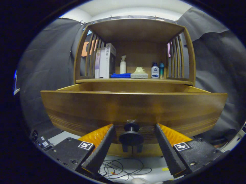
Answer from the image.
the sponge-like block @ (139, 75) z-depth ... 0.33 meters
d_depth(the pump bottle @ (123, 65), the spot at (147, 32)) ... 0.20 meters
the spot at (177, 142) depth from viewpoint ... 0.06 meters
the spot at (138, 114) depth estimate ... 0.13 meters
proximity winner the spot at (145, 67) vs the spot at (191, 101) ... the spot at (191, 101)
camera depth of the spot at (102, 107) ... 0.14 meters
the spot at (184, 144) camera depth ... 0.05 meters
